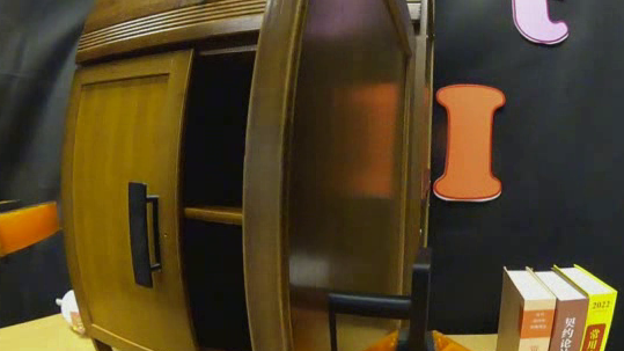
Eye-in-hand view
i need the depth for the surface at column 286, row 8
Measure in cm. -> Approximately 13.3 cm.
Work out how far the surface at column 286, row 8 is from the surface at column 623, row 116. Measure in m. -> Around 0.975 m, point to point.
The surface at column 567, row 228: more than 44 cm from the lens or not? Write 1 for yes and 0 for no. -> 1
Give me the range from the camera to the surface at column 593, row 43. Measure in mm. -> The surface at column 593, row 43 sits about 715 mm away.
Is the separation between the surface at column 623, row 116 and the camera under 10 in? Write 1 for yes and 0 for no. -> 0
